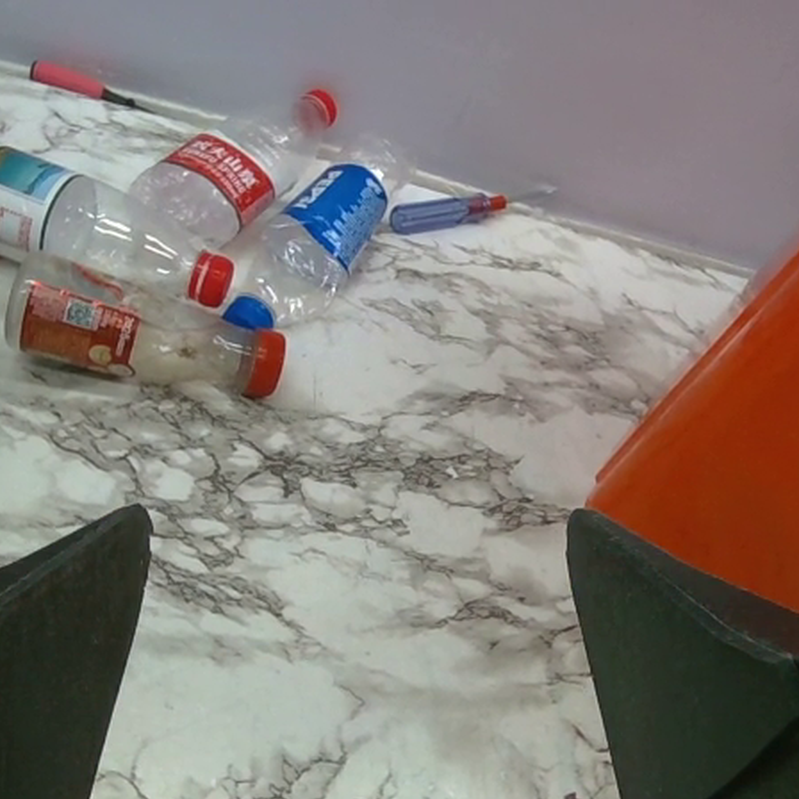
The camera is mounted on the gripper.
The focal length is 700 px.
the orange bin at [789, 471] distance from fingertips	11.0 in
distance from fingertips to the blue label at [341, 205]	15.5 in
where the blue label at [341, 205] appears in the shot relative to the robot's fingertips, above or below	above
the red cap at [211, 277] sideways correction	4.0 in left
